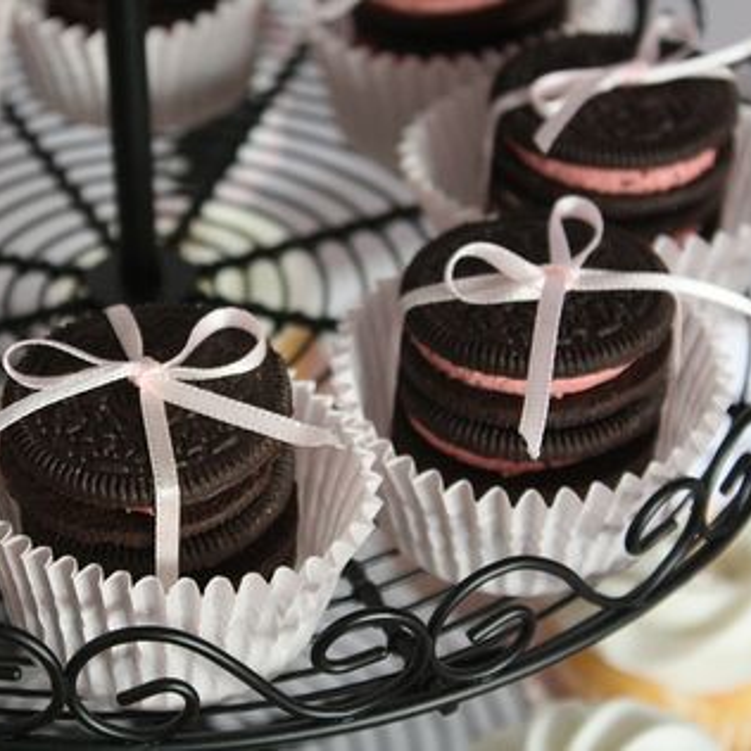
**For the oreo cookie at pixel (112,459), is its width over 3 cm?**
yes

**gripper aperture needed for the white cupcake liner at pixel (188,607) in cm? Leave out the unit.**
5.7

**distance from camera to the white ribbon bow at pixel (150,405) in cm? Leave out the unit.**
37.5

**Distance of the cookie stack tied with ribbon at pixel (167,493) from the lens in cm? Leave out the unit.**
36.7

